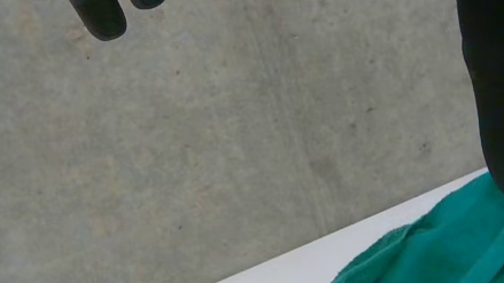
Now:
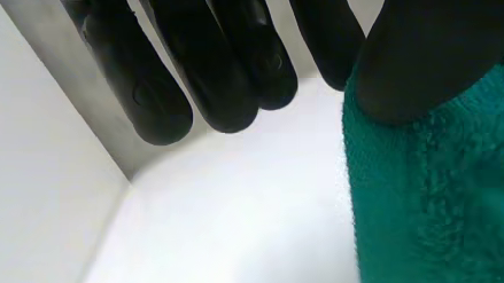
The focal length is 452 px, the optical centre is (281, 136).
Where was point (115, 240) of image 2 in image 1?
out of view
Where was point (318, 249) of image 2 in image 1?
out of view
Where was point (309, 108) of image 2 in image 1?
out of view
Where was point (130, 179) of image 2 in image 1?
out of view
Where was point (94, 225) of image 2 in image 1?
out of view
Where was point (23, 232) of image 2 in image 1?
out of view
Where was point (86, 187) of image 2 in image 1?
out of view
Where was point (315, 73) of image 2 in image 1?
out of view
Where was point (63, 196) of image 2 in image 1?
out of view
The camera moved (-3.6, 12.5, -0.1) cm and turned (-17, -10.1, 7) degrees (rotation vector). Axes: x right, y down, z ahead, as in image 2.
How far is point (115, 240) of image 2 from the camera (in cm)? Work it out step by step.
Match in image 1: out of view, so can't triangulate
Estimated depth ~ 55.8 cm
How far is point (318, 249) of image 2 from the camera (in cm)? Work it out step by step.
Match in image 1: out of view, so can't triangulate
Estimated depth ~ 34.4 cm
